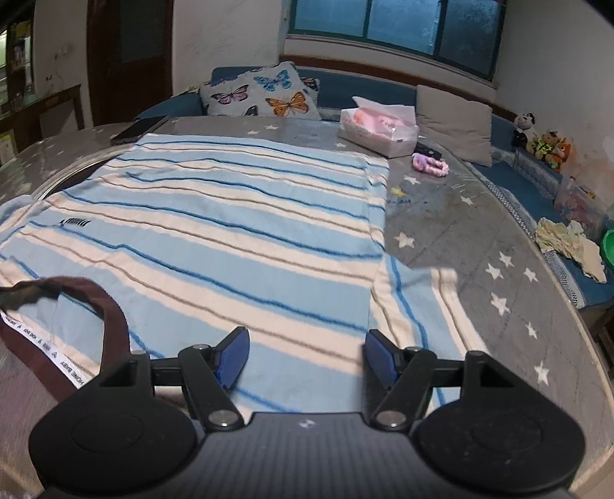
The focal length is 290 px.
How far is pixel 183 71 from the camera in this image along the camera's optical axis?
1.59 metres

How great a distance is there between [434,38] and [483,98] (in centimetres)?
75.2

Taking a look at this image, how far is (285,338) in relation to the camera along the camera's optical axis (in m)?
0.16

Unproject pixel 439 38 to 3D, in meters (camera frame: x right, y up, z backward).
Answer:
(1.264, 2.159, -1.834)

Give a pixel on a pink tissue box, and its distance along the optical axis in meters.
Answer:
(378,129), 0.423 meters

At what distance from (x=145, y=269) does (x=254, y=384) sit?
0.13 metres

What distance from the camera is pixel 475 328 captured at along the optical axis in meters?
0.19

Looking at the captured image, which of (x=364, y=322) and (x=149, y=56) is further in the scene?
(x=149, y=56)

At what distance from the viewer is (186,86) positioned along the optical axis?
5.484 feet

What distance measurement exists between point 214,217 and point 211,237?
0.102ft

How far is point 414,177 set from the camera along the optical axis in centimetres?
38.9

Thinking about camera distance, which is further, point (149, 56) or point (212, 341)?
point (149, 56)

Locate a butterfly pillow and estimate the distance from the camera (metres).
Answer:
[265,92], 1.374 metres

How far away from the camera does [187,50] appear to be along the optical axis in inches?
58.47

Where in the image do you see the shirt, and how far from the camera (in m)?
(230, 230), 0.235 m

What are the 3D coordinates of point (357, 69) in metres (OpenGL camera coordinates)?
(0.381, 1.466, -1.742)

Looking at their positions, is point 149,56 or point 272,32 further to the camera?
point 149,56

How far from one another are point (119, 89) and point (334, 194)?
264.6cm

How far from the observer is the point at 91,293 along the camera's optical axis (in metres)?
0.17

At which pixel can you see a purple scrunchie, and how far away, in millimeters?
[430,165], 436 millimeters

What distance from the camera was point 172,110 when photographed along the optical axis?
118.4 cm
